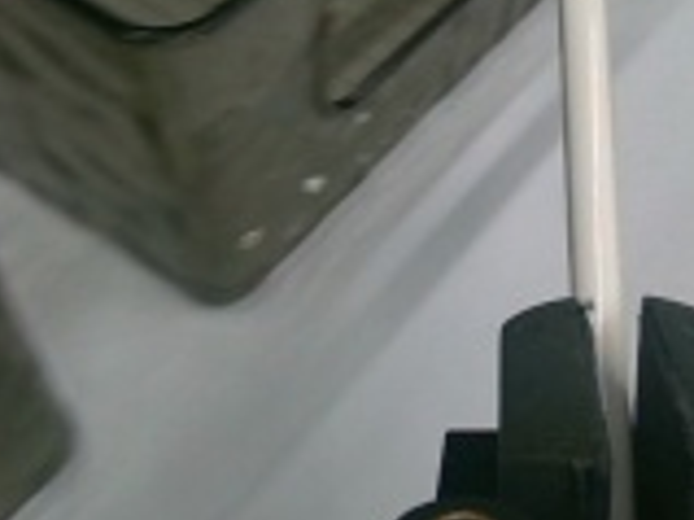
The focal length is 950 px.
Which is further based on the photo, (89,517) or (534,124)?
(534,124)

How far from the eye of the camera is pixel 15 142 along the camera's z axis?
0.702 feet

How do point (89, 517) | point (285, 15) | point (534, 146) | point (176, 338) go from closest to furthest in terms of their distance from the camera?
point (285, 15) → point (89, 517) → point (176, 338) → point (534, 146)

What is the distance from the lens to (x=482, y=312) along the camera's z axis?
21.2cm

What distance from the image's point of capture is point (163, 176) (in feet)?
0.591

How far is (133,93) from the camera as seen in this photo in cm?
16.2

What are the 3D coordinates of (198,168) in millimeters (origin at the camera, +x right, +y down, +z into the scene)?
(-25, -16, 176)

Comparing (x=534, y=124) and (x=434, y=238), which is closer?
(x=434, y=238)

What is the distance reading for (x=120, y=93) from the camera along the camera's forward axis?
0.543ft

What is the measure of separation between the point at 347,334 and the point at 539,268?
4.8 cm

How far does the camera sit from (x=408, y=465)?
19.1cm

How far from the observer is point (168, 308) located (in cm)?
21.3

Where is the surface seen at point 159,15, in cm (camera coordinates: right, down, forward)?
(-4.7, -6.3, 26.4)

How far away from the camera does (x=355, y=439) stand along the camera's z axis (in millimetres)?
195

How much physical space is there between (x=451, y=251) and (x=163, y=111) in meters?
0.082

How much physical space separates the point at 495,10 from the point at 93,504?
15.1cm

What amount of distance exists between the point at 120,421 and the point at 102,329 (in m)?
0.022

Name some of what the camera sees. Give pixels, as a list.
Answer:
- white chopstick (591, 102)
